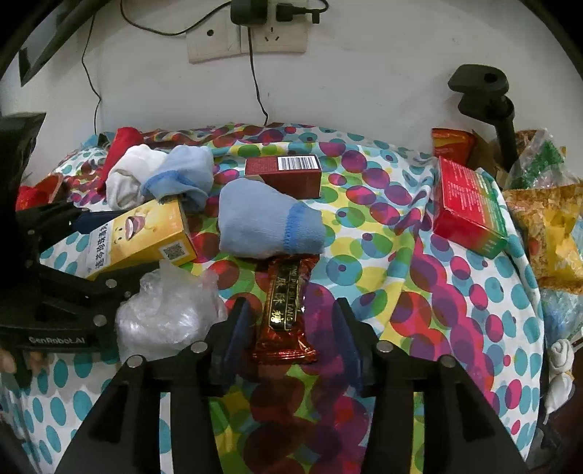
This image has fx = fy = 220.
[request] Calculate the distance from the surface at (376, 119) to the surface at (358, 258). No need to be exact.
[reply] 22 cm.
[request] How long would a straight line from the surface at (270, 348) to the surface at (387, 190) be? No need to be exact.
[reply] 18 cm.
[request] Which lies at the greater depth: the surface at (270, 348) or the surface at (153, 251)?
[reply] The surface at (153, 251).
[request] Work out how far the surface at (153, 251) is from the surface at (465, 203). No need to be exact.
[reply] 24 cm.
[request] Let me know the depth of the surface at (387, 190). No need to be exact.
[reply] 20 cm.
